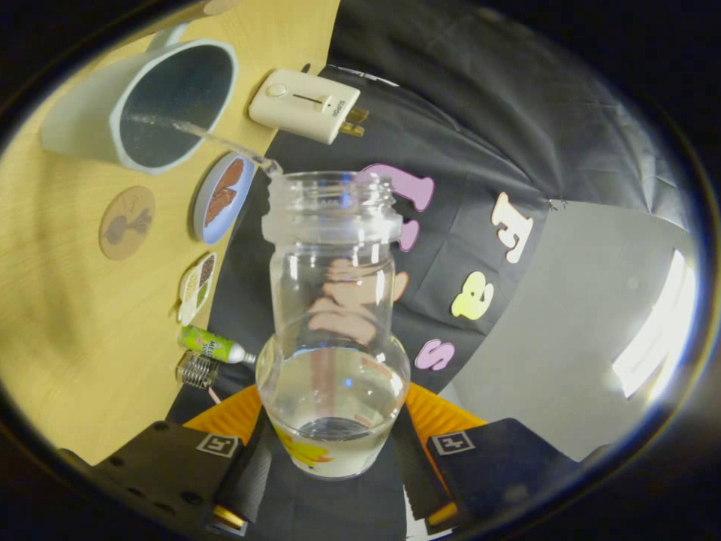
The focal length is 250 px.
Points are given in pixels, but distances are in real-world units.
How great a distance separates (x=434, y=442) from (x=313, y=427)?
46mm

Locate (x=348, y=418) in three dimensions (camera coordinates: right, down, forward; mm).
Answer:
(-3, 63, 76)

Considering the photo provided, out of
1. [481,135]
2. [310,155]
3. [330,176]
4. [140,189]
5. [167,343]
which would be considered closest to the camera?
[330,176]

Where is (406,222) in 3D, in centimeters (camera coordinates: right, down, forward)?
(18.0, -21.1, 92.5)

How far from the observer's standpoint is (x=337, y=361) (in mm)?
79

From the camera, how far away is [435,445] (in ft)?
0.199

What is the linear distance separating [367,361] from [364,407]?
22mm

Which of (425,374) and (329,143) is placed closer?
(329,143)

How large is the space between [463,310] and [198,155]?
124.8 cm

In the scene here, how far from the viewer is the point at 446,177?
927 millimetres

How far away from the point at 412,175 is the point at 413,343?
857mm

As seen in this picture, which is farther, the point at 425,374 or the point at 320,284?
the point at 425,374

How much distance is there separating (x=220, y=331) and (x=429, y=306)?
89.2cm

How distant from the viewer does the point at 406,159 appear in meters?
0.853

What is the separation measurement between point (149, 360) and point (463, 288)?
1.209 metres

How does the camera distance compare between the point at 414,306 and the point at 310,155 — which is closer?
the point at 310,155

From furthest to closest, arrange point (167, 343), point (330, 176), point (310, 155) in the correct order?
1. point (310, 155)
2. point (167, 343)
3. point (330, 176)

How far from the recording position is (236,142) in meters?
0.344

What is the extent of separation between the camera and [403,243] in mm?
944

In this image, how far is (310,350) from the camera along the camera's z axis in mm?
79

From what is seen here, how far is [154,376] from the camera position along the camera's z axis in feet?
1.039

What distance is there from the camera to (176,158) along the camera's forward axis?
8.7 centimetres

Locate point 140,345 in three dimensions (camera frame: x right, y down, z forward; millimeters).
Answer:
(-333, 129, 245)
